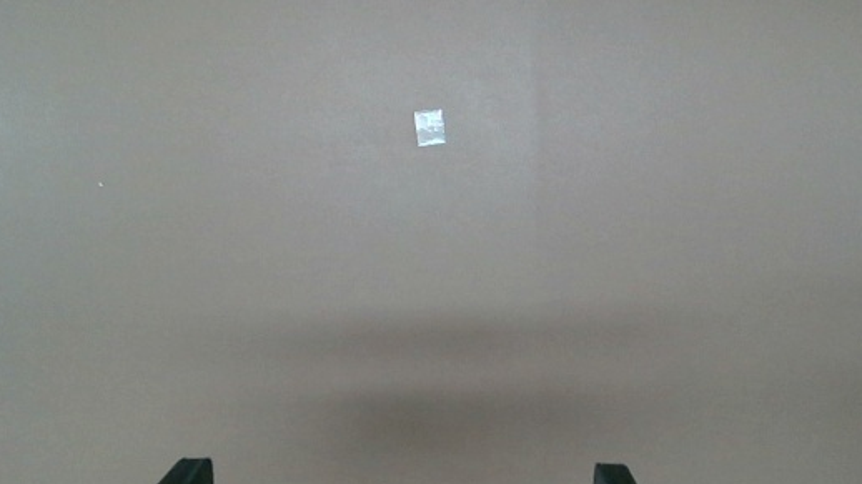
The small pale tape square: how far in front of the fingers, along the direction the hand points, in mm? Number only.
406

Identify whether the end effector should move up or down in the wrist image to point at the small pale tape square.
up

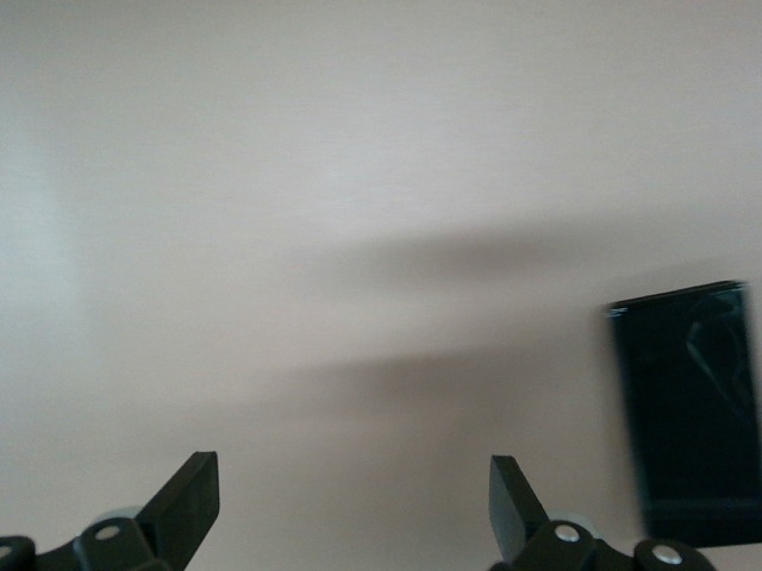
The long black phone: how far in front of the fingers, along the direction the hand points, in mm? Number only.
95

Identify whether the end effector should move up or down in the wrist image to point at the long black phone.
up

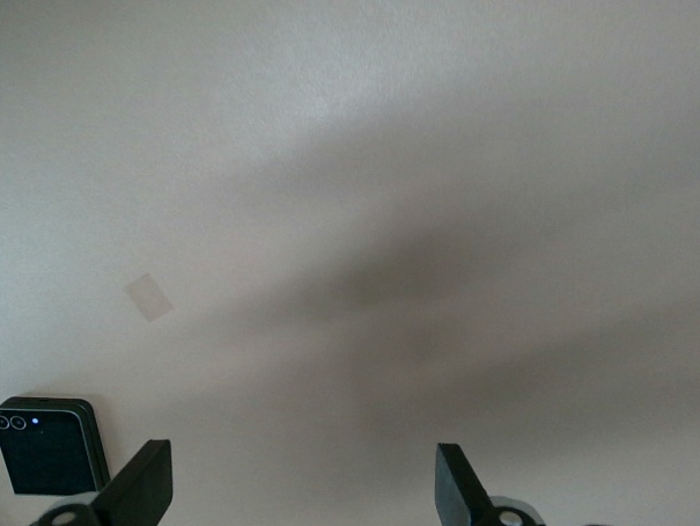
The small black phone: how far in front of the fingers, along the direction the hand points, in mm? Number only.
168

